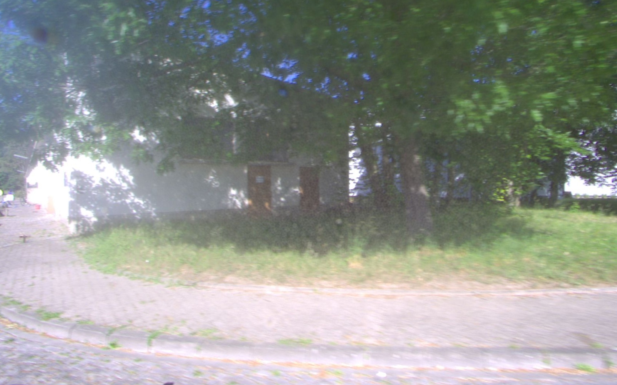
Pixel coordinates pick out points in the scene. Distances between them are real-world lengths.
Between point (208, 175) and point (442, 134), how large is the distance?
918cm

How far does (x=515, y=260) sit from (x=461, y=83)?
3.55 m

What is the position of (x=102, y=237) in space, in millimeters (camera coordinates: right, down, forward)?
(-4436, 931, 8430)

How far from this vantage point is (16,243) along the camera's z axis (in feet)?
30.0

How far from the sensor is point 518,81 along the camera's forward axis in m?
4.58

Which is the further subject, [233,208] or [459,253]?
[233,208]

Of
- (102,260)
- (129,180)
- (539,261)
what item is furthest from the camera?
(129,180)

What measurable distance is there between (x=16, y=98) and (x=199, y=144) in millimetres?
2741

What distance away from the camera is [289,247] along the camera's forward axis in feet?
24.0

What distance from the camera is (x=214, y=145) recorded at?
6.38 metres

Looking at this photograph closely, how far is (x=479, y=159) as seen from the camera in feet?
37.2

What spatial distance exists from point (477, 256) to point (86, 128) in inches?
270

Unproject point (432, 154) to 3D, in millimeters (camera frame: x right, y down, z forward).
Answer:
(3885, -1134, 11614)

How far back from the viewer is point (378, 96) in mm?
6219

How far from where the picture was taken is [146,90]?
6.26m

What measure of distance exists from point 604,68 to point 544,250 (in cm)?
357

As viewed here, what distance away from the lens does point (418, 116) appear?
4.59 meters

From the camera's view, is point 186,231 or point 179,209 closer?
point 186,231

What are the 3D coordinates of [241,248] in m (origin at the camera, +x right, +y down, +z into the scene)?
(-1.24, 1.00, 7.16)

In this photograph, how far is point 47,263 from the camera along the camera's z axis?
6.95 meters

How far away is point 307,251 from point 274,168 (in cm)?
732

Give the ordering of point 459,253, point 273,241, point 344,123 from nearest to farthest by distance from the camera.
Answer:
point 344,123
point 459,253
point 273,241

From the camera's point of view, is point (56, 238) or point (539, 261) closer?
point (539, 261)
